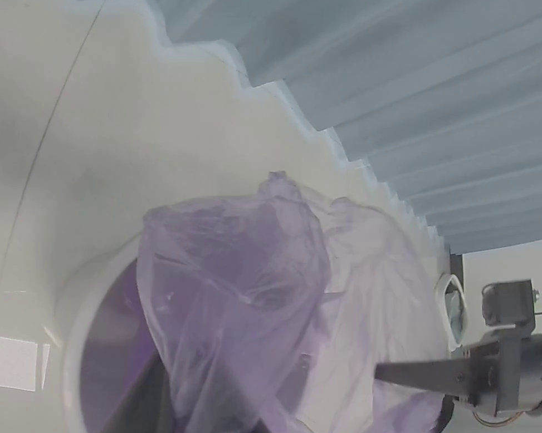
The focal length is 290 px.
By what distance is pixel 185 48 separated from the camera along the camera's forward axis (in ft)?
1.729

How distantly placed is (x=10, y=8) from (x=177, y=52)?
32.7cm

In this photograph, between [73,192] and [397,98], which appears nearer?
[73,192]

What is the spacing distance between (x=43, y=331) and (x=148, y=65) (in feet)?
1.551

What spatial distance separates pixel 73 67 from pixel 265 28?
15.23 inches

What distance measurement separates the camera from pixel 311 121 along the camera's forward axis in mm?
757

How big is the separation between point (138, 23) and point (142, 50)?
0.228 feet

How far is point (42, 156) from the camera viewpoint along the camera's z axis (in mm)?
301

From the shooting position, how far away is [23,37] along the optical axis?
0.922 ft

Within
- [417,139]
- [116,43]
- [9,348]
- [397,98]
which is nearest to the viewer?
[9,348]

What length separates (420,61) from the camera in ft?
1.799

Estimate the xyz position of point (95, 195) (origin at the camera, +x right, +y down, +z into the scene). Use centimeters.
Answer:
(-24.4, -2.9, 35.4)

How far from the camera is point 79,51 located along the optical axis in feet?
1.163

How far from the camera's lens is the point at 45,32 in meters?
0.310

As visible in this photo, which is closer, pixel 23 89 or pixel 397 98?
pixel 23 89

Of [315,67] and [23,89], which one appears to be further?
[315,67]

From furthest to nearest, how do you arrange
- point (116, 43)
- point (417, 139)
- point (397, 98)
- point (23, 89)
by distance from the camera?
point (417, 139) > point (397, 98) > point (116, 43) > point (23, 89)

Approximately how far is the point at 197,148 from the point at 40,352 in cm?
41.5

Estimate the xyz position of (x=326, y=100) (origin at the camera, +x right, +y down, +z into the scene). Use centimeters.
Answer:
(14.7, -27.9, 69.8)

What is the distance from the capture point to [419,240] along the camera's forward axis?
1413mm

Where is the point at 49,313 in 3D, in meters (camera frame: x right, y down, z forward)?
(-0.271, 0.132, 0.285)

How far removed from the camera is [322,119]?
738 mm

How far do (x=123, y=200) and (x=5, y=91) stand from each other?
0.792 ft
